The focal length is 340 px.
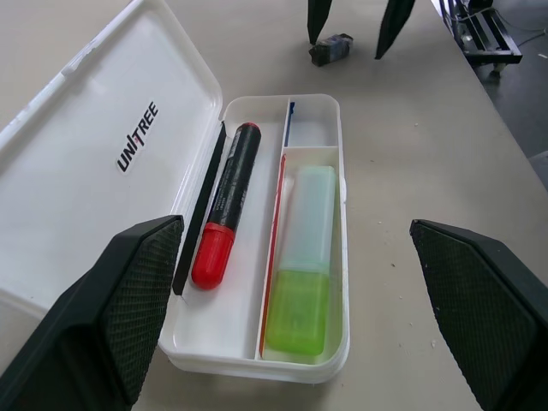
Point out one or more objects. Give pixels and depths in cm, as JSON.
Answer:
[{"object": "green marker", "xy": [300, 266], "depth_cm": 17.2}, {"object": "red marker", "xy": [226, 206], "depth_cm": 20.0}]

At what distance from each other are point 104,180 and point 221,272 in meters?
0.074

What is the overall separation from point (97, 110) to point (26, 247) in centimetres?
7.1

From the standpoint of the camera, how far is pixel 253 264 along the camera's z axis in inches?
7.51

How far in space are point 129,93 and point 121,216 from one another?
0.068m

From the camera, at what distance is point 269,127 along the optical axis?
260 millimetres

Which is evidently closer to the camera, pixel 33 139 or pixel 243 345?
pixel 33 139

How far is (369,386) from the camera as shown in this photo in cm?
14.7

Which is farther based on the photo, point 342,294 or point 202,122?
point 202,122

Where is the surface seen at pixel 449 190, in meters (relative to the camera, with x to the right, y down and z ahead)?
(0.108, -0.010, 0.207)

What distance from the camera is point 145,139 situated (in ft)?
0.603

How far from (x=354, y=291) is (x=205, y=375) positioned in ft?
0.275

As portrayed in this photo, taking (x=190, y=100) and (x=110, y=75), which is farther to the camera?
(x=190, y=100)

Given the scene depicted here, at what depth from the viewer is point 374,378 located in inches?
5.84

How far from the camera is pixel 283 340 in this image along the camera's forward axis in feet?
0.496

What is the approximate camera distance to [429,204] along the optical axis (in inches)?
7.95

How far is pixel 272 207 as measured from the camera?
0.213 metres

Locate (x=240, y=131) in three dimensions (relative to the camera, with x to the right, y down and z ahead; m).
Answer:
(-0.024, -0.054, 0.241)
